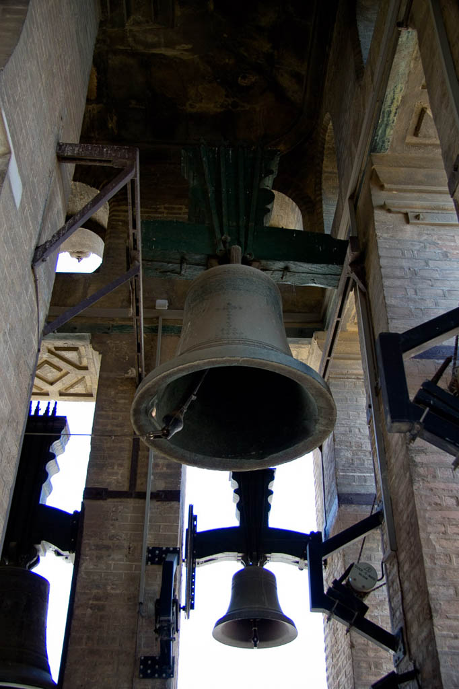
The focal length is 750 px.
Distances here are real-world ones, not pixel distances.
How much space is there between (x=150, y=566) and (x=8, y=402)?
3176 millimetres

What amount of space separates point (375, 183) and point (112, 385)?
12.8ft

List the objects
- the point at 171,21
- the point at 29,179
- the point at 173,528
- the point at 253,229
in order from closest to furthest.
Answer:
the point at 29,179 < the point at 253,229 < the point at 173,528 < the point at 171,21

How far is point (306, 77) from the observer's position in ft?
35.1

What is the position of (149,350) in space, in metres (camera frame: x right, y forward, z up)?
(-1.01, 9.43, -0.08)

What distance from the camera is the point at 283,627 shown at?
248 inches

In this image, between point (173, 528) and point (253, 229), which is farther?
point (173, 528)

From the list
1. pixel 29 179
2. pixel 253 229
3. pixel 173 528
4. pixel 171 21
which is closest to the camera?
pixel 29 179

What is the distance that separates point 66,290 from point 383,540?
18.8 ft

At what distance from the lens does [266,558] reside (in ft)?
22.3

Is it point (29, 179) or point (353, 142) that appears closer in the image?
point (29, 179)

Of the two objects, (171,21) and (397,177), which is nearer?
(397,177)

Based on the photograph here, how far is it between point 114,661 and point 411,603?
10.4 ft

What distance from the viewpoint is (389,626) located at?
7.72 m

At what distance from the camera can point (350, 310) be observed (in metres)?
8.71

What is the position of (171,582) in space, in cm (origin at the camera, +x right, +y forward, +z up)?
(-51, 668, -212)

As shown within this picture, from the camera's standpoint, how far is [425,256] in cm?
660

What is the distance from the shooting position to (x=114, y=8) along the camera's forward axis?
8.92 meters

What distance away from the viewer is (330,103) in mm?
9836

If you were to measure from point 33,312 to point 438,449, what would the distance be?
3.13 meters

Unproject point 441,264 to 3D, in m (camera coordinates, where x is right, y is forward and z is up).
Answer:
(1.86, 6.56, 0.70)

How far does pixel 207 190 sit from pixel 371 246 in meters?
1.61

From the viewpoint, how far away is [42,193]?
5.67 metres
